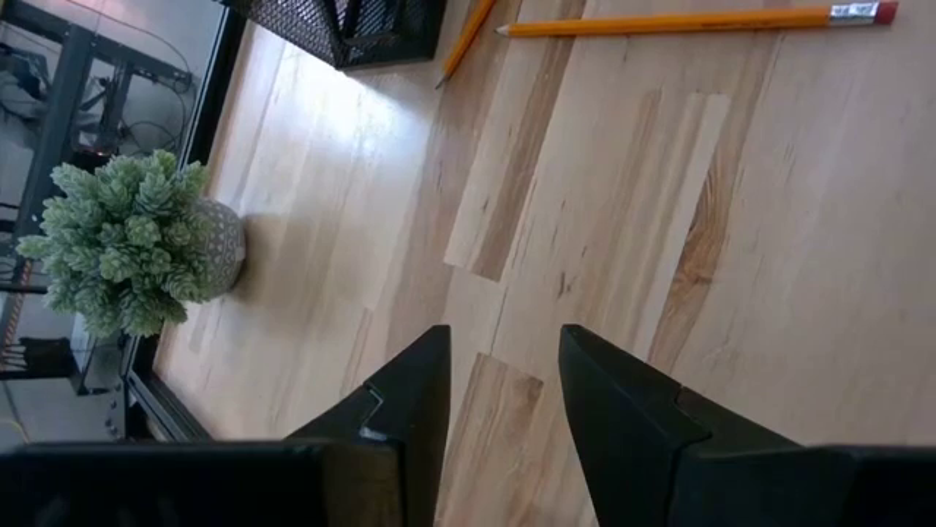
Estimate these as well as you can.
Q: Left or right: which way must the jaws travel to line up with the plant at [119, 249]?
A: To line up with the plant at [119, 249], the gripper must shift left.
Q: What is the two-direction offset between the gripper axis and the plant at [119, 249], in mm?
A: Aligning the claw with the plant at [119, 249] in the gripper frame takes 262 mm left and 47 mm down.
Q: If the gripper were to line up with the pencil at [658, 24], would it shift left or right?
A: In the photo, the pencil at [658, 24] is found to the right of the gripper.
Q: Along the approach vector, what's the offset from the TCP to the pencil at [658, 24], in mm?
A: Counting only the direction the gripper points, the pencil at [658, 24] is ahead of the jaw tips by 153 mm.
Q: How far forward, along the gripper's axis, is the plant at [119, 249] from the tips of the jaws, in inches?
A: Moving straight along its axis, the tool tip reaches the level of the plant at [119, 249] after 8.7 in.
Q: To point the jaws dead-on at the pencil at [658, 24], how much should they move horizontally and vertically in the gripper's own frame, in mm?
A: The alignment correction needed for the pencil at [658, 24] in the gripper frame is 78 mm right and 88 mm up.
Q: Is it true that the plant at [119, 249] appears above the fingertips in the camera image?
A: Yes.
